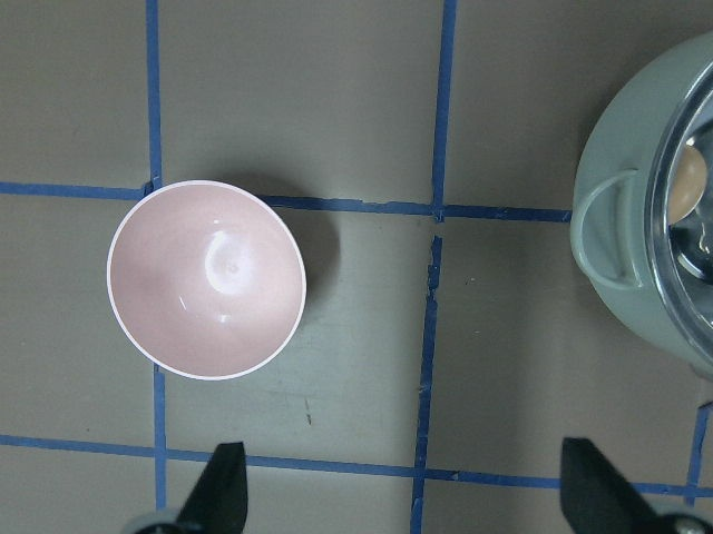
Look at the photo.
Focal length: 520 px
Which is nearest the camera out of the surface at x=41, y=354 and the surface at x=605, y=47?

the surface at x=605, y=47

Give me the depth of the surface at x=615, y=382. (in inches)

17.4 inches

Estimate how far from the lens the surface at x=553, y=255 is. (in inches)

16.9 inches

Looking at this photo, what's the depth of the surface at x=540, y=473? (in inches)

18.1 inches

What's the z-distance of the surface at x=467, y=181 from the camera? (in inches)

16.7 inches

Determine whether the surface at x=650, y=513 is located at a distance greater than 1.8 inches from the camera. Return a boolean.

true

